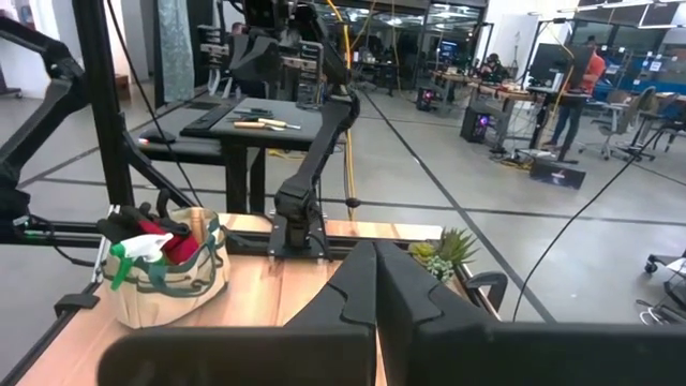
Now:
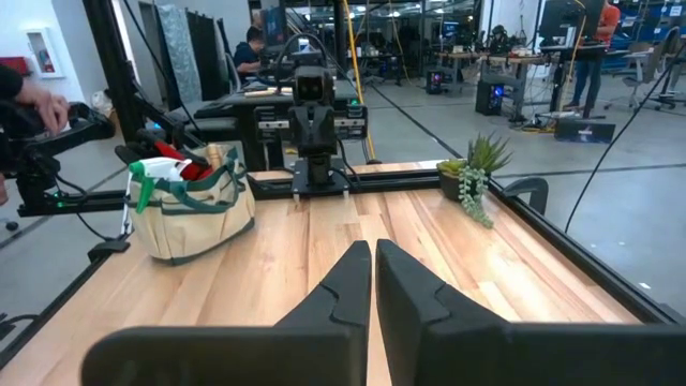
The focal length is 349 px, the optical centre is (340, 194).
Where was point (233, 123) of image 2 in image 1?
[218, 150]
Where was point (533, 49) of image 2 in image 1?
[522, 85]
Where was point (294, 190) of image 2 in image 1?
[270, 251]
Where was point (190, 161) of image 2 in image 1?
[171, 235]
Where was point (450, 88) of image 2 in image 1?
[439, 107]
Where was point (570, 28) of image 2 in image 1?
[558, 74]
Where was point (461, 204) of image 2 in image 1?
hidden
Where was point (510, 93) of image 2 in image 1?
[495, 124]
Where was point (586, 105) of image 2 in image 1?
[563, 146]
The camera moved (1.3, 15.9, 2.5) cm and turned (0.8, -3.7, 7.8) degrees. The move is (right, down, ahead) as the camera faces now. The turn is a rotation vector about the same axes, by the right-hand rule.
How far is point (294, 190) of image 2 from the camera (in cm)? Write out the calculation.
Same point in image 1: (270, 251)
Lens distortion: small
Corrected for the turn = (270, 251) rotated by (-0.8, 3.7, -7.8) degrees = (302, 263)
Parallax in y = 263 - 190 = 73 px
Pixels from centre = 263 - 194 = 69 px
Depth = (focal length * move down - pixels from centre * move ahead) / parallax = (349 * 15.9 - 69 * 2.5) / 73 = (5549.1 - 172.5) / 73 = 5376.6 / 73 = 73.7 cm
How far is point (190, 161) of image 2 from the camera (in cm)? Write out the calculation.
Same point in image 1: (171, 235)
Lens distortion: small
Corrected for the turn = (171, 235) rotated by (-0.8, 3.7, -7.8) degrees = (205, 259)
Parallax in y = 259 - 161 = 98 px
Pixels from centre = 259 - 194 = 65 px
Depth = (focal length * move down - pixels from centre * move ahead) / parallax = (349 * 15.9 - 65 * 2.5) / 98 = (5549.1 - 162.5) / 98 = 5386.6 / 98 = 55.0 cm
